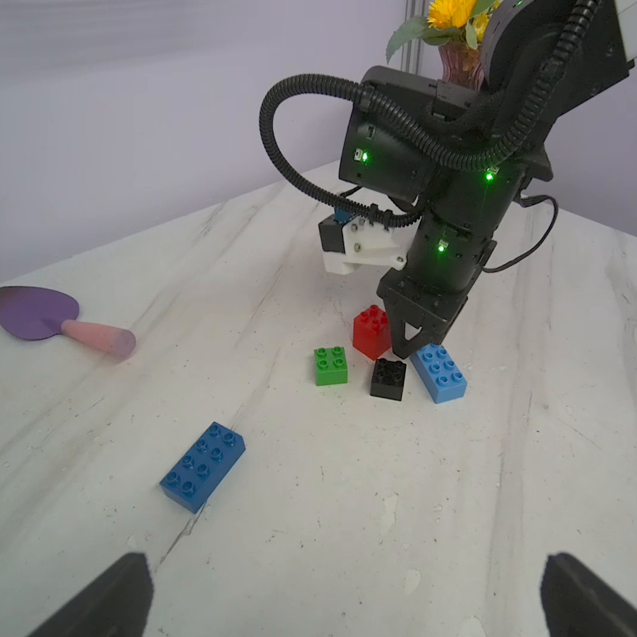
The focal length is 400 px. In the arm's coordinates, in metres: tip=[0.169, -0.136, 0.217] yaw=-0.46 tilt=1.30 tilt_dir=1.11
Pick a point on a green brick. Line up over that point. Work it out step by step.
Green brick: at (332, 373)
Going straight down, the gripper lands: below the image
Offset right in the image ≈ -0.021 m
Offset up in the image ≈ 0.247 m
Image right, in the arm's axes = (cos(yaw), sin(yaw)) = (cos(-0.46), sin(-0.46)) = (0.896, -0.444)
Image up, in the arm's axes = (-sin(yaw), cos(yaw)) = (0.444, 0.896)
Move = offset right × image right + offset up × image up = -0.021 × (0.896, -0.444) + 0.247 × (0.444, 0.896) = (0.091, 0.231) m
Target = tip + move = (0.169, -0.136) + (0.091, 0.231) = (0.260, 0.095) m
Length of the move = √(0.091² + 0.231²) = 0.248 m
Lined up before moving (within 0.02 m)? 0.248 ≥ 0.02, so no
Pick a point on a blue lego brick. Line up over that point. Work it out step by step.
Blue lego brick: at (209, 460)
Going straight down, the gripper lands: below the image
Offset right in the image ≈ -0.118 m
Offset up in the image ≈ 0.149 m
Image right, in the arm's axes = (cos(yaw), sin(yaw)) = (cos(-0.46), sin(-0.46)) = (0.896, -0.444)
Image up, in the arm's axes = (-sin(yaw), cos(yaw)) = (0.444, 0.896)
Move = offset right × image right + offset up × image up = -0.118 × (0.896, -0.444) + 0.149 × (0.444, 0.896) = (-0.040, 0.186) m
Target = tip + move = (0.169, -0.136) + (-0.040, 0.186) = (0.129, 0.050) m
Length of the move = √((-0.040)² + 0.186²) = 0.190 m
Lined up before moving (within 0.02 m)? 0.190 ≥ 0.02, so no
